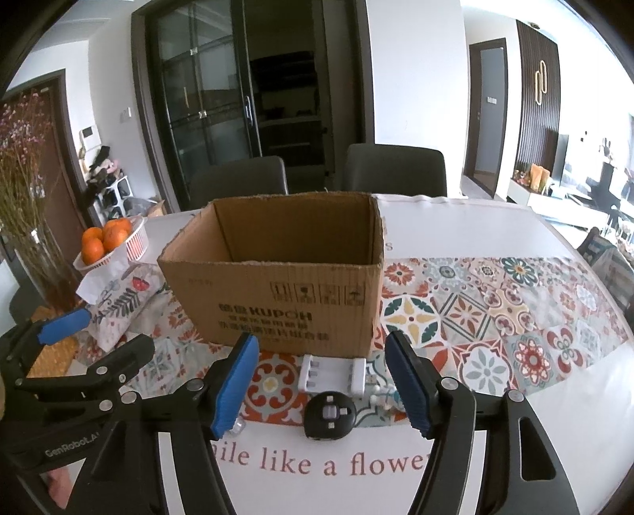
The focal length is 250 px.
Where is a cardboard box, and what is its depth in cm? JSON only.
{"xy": [289, 270], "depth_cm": 19.4}
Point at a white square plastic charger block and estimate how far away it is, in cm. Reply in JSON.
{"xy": [320, 374], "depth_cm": 26.7}
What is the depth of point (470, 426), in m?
0.048
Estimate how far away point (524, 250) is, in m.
0.425
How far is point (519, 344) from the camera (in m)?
0.260
